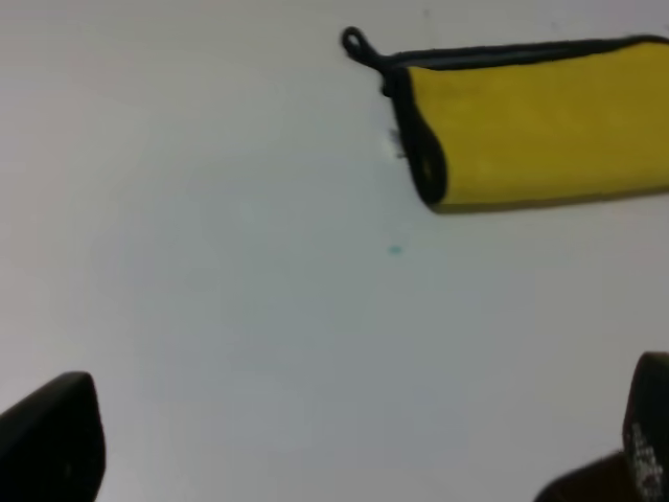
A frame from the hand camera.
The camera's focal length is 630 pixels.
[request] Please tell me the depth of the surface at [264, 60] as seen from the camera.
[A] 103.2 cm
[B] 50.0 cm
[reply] B
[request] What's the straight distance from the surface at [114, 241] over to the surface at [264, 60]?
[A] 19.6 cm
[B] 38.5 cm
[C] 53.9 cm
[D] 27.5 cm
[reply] A
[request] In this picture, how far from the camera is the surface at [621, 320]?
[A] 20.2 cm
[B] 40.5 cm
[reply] B
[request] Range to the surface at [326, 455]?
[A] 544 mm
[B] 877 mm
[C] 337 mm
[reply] C
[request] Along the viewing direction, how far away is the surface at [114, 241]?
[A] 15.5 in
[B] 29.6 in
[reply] A
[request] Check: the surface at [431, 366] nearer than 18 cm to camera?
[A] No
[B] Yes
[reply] A
